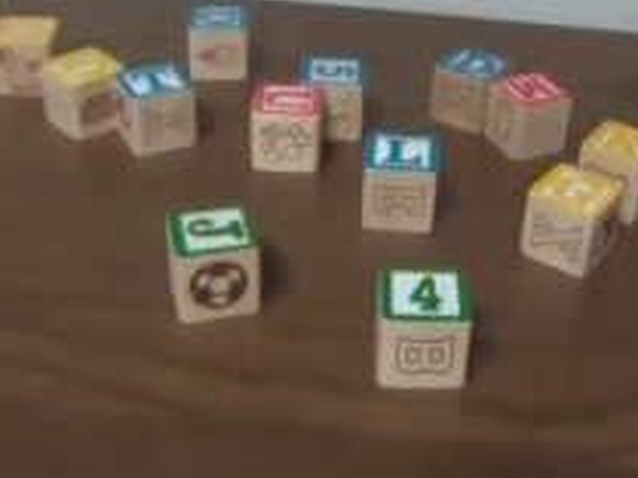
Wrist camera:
What's the camera depth reading for the spot at pixel (541, 234) in centimetres? Answer: Approx. 39.9 cm.
What distance is there between the spot at pixel (516, 105) and the spot at pixel (541, 234) in centimetres? Answer: Approx. 8.2 cm.
What's the as-the-crow-flies distance from the spot at pixel (427, 320) to the spot at pixel (90, 219) in centimetres? Answer: Approx. 16.4 cm.
How far from the camera would you say the spot at pixel (182, 127) is in centimetres? Answer: Approx. 46.5 cm.
distance from camera to the spot at pixel (516, 105) in centimetres? Answer: Approx. 45.5 cm.
Which is further off, the spot at pixel (124, 179) or the spot at pixel (581, 255)? Answer: The spot at pixel (124, 179).
